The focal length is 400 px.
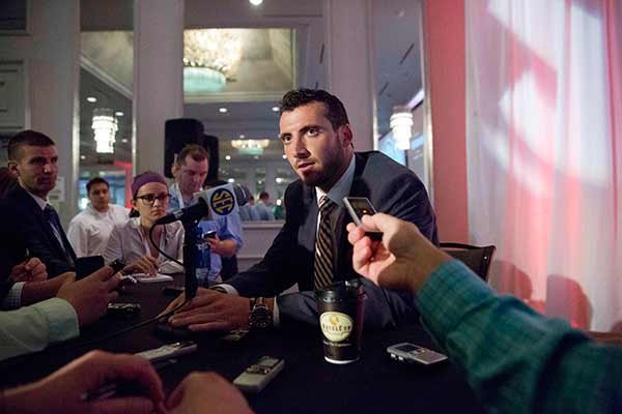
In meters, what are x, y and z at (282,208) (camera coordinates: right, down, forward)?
(-0.26, 0.01, 3.70)

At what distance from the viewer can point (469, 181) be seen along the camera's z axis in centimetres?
318

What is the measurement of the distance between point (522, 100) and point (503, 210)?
0.74m

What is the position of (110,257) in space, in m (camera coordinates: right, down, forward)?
(-1.22, 0.31, 2.45)

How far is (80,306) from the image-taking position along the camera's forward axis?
43.1 inches

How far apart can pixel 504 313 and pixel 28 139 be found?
9.54ft

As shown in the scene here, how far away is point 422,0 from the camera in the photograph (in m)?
3.67

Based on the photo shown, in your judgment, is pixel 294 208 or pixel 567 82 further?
pixel 567 82

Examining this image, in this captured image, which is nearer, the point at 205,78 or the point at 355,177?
the point at 355,177

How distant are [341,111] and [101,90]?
3.22 metres

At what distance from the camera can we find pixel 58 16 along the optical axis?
12.7 ft

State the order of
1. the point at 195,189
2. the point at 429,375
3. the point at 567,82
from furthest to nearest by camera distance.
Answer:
the point at 195,189, the point at 567,82, the point at 429,375

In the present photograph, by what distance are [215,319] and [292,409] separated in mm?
487

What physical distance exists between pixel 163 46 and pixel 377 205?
3092mm

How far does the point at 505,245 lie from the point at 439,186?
0.98 meters

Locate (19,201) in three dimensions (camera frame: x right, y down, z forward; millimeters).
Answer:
(-1678, -33, 2314)

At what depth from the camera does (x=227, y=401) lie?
579 mm

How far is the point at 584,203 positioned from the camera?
2.15m

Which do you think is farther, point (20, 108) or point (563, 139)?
point (20, 108)

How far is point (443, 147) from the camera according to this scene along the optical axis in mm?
3594

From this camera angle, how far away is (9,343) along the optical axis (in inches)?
36.4

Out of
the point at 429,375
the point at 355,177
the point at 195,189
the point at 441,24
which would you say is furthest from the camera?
the point at 441,24

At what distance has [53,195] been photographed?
380 centimetres
